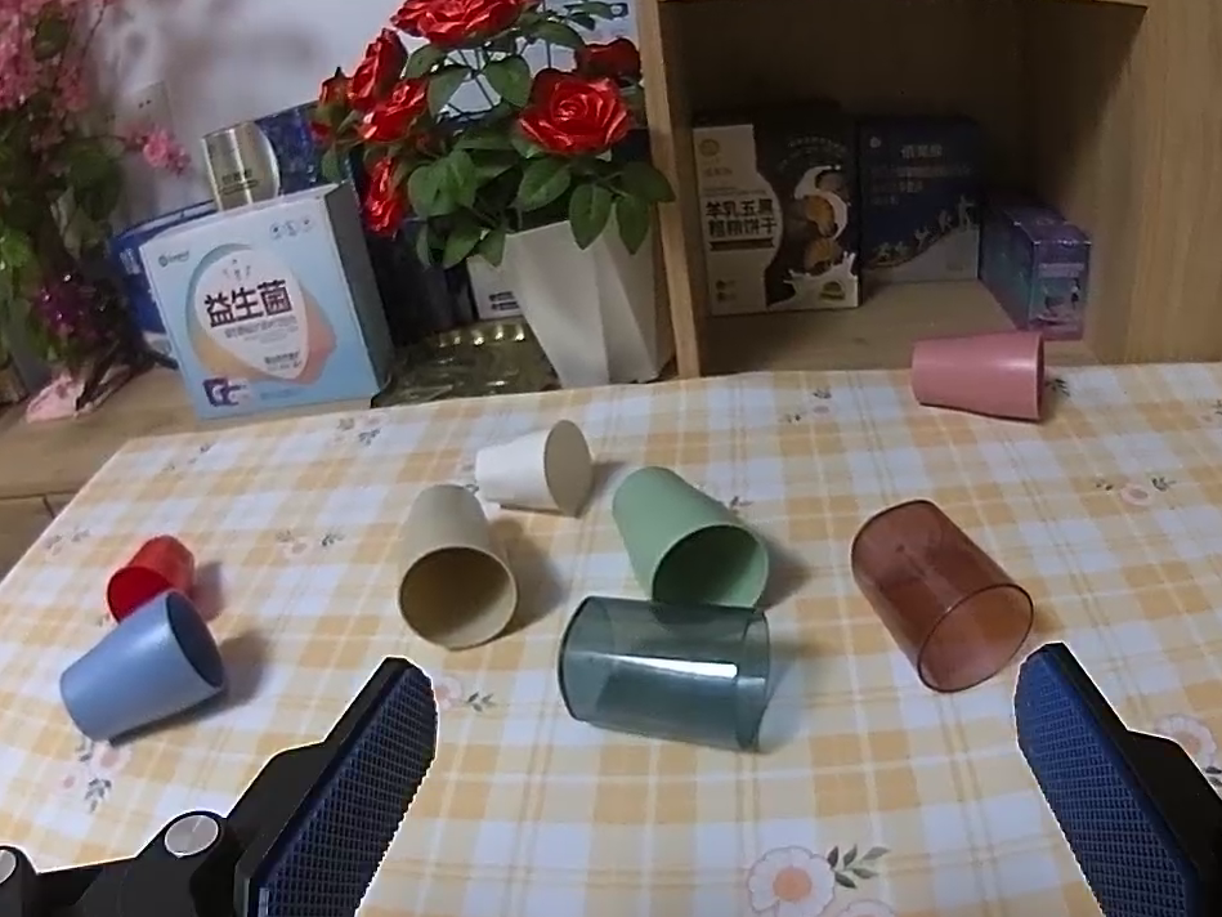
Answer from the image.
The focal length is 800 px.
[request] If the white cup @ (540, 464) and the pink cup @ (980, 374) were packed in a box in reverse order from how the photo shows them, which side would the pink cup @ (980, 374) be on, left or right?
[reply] left
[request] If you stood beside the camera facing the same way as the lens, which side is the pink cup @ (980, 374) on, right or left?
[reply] right
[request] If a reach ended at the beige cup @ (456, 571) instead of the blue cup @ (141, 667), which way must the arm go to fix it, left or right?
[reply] left
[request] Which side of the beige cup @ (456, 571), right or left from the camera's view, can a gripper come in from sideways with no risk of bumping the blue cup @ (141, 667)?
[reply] right
